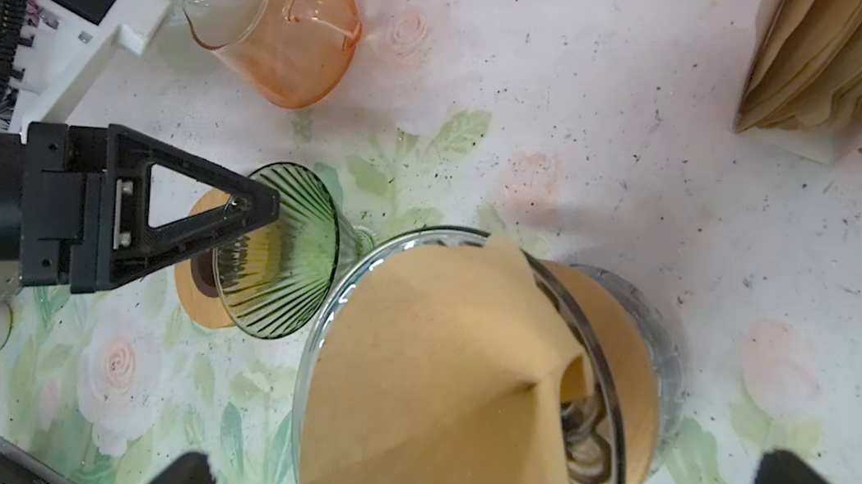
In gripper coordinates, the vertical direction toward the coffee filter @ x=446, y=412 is down.
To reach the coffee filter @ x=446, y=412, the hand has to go left.
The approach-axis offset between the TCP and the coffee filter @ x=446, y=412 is 3.3 inches.
